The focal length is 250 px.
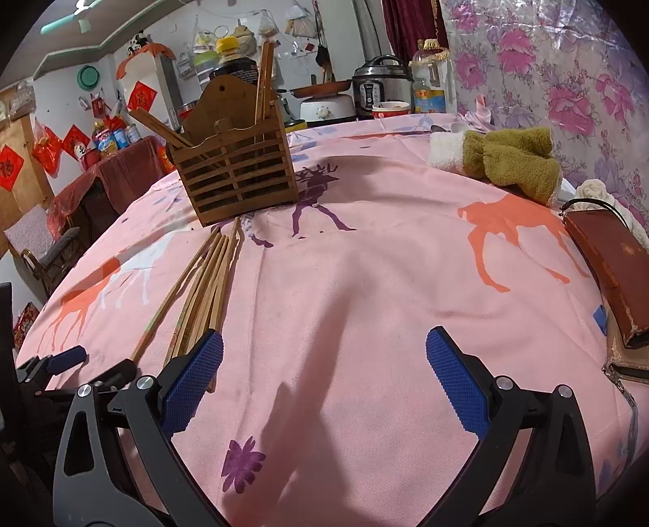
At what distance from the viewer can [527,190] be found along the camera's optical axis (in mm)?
209

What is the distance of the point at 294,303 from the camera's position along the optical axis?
178 millimetres

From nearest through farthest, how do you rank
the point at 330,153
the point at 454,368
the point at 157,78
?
1. the point at 454,368
2. the point at 330,153
3. the point at 157,78

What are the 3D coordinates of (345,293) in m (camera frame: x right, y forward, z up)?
(0.014, 0.173, -0.024)

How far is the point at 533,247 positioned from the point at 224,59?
44.7 centimetres

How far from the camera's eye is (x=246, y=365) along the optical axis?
5.68 inches

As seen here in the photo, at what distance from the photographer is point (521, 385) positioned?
0.093 m

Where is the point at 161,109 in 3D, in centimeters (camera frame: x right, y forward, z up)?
(-160.7, 172.1, 147.5)

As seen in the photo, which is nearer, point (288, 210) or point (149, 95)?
point (288, 210)

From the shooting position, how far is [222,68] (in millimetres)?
256

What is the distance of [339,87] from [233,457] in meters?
1.016

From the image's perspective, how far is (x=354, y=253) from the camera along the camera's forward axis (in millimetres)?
206

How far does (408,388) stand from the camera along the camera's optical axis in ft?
0.380

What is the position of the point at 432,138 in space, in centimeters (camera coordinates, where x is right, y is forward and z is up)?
(15.4, 30.4, 17.3)

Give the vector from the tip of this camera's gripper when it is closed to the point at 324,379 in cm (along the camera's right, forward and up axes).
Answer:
(-0.1, 0.1, -3.1)

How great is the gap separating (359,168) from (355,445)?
34.5cm

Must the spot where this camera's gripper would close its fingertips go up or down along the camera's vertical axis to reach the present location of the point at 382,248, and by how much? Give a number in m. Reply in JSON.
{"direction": "up", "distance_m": 0.046}

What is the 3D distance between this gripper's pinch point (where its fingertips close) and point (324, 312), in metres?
0.034

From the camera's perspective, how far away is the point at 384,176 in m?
0.319

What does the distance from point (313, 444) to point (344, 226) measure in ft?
0.641

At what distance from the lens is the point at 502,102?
38.0 centimetres

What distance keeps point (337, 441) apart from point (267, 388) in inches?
2.02

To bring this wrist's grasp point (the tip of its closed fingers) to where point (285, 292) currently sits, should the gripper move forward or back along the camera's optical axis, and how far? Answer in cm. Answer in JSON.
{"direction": "forward", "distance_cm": 6.1}

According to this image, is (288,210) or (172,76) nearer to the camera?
(288,210)

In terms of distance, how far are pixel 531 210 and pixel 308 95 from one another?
861 millimetres

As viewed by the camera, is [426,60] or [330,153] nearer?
[330,153]

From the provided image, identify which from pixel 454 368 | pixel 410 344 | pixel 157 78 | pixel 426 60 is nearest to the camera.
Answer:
pixel 454 368
